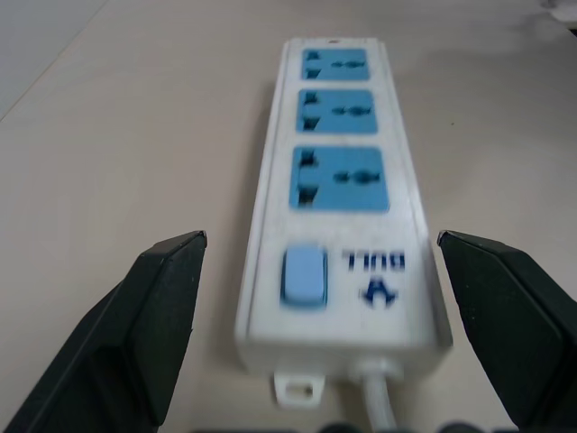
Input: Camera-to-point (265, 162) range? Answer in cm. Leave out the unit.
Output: 12.7
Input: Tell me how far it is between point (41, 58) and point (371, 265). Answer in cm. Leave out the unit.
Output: 28.0
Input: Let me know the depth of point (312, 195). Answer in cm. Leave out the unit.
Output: 11.8
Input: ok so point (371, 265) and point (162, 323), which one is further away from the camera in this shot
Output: point (371, 265)
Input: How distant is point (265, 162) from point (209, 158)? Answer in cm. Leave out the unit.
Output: 6.3
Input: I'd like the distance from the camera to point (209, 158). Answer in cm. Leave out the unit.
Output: 18.0
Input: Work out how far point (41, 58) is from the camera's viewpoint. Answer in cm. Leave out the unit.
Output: 24.9
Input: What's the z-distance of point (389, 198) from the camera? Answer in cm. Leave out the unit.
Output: 11.4
